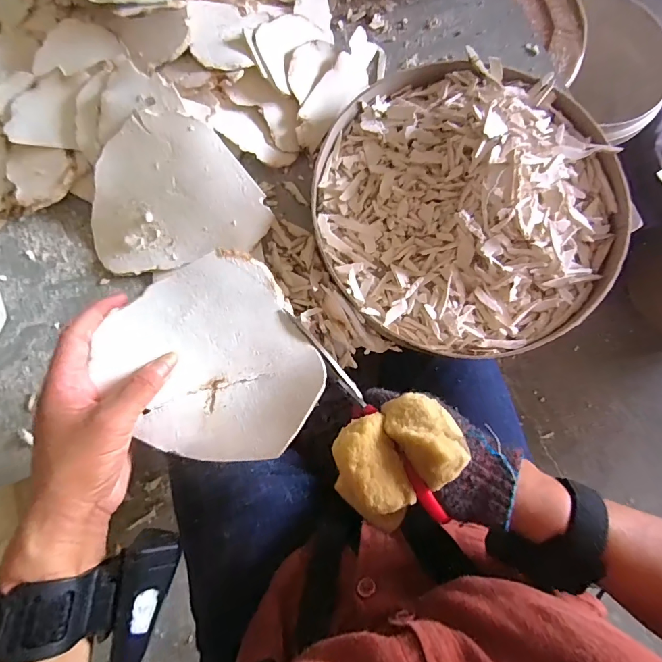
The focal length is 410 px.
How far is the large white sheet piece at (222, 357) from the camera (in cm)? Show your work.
Edge pixels: (151, 284), (277, 457)
Physical size ≈ 15.5 cm
Apparent size = √((277 − 151)² + (457 − 284)²) = 214 px
Depth = focal length × physical size ÷ apparent size = 410 × 15.5 ÷ 214 = 29.7 cm
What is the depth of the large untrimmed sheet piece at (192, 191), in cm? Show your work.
Edge pixels: (91, 212), (272, 213)
Physical size ≈ 18.1 cm
Apparent size = √((272 − 91)² + (213 − 212)²) = 181 px
Depth = focal length × physical size ÷ apparent size = 410 × 18.1 ÷ 181 = 41.0 cm
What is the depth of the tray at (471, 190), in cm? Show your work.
Edge pixels: (312, 208), (632, 208)
Physical size ≈ 31.5 cm
Apparent size = 632 − 312 = 320 px
Depth = focal length × physical size ÷ apparent size = 410 × 31.5 ÷ 320 = 40.4 cm
